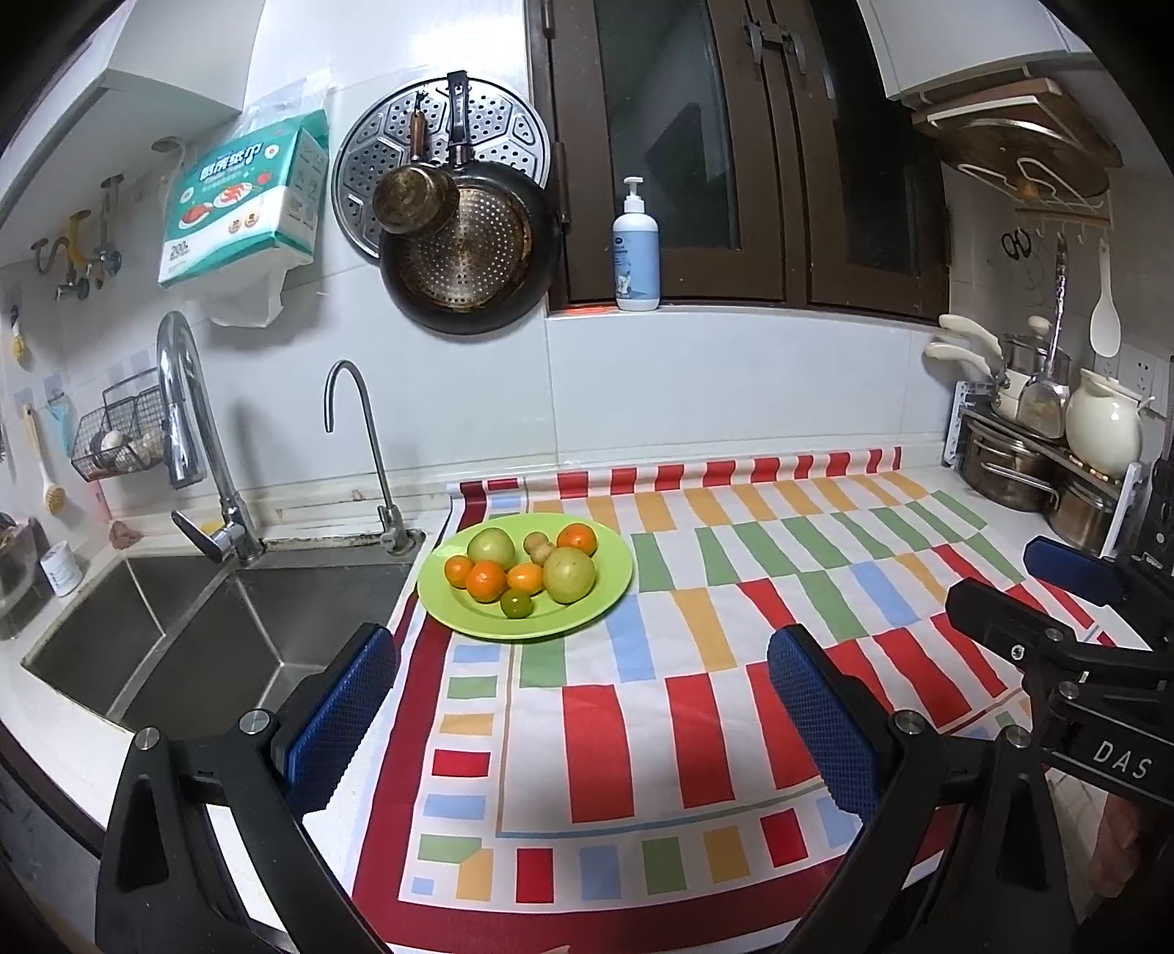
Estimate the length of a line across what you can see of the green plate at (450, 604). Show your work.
Physical size ≈ 21.9 cm
Edges: (419, 597), (630, 555)
Size in the image = √((630 − 419)² + (597 − 555)²) = 215 px
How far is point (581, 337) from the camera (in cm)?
56.1
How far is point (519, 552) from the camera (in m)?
0.50
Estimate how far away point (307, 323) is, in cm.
51.7
